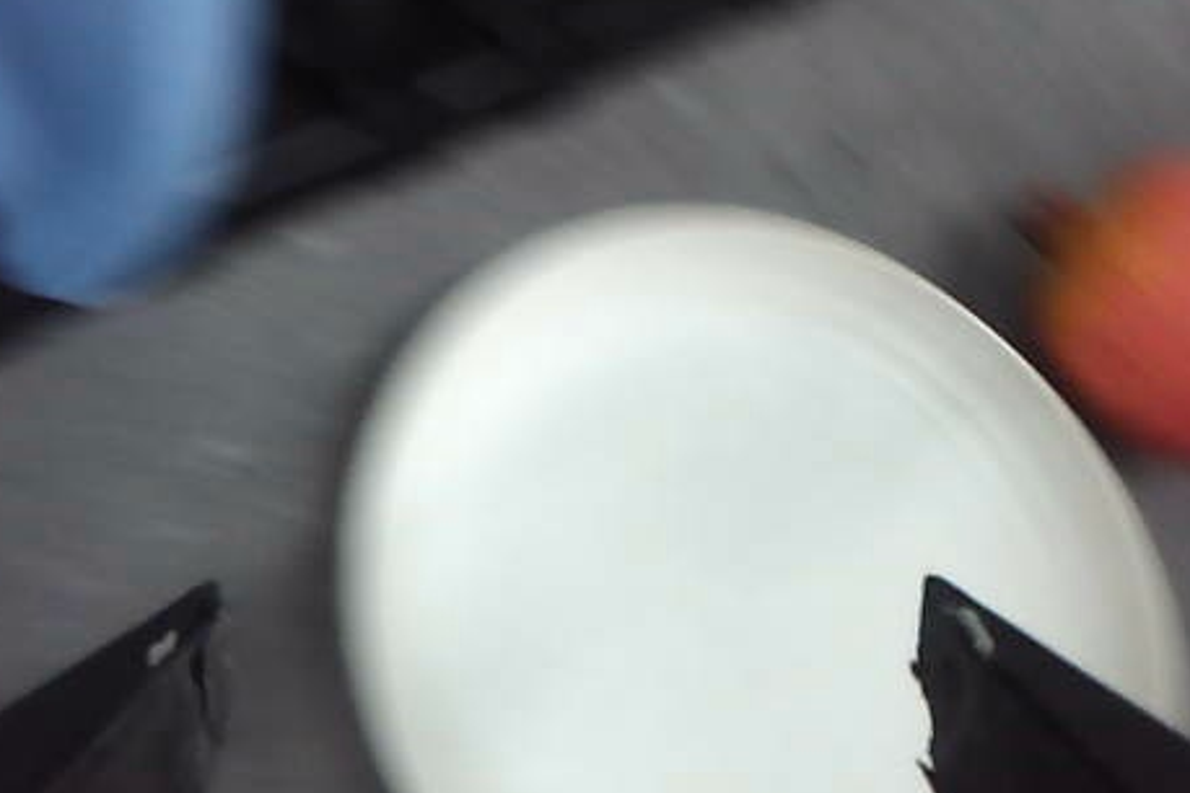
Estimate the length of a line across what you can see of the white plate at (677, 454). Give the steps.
True size ≈ 22.4 cm
Edge pixels: (340, 583), (1165, 583)
Size in the image = 1165 − 340 = 825 px
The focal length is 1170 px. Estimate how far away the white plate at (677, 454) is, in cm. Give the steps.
Depth = focal length × true size ÷ size in the image = 1170 × 22.4 ÷ 825 = 31.8 cm
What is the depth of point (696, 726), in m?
0.29
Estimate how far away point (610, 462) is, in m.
0.32
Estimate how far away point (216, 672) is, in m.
0.12
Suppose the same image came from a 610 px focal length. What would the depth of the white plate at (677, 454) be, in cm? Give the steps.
Depth = focal length × true size ÷ size in the image = 610 × 22.4 ÷ 825 = 16.6 cm
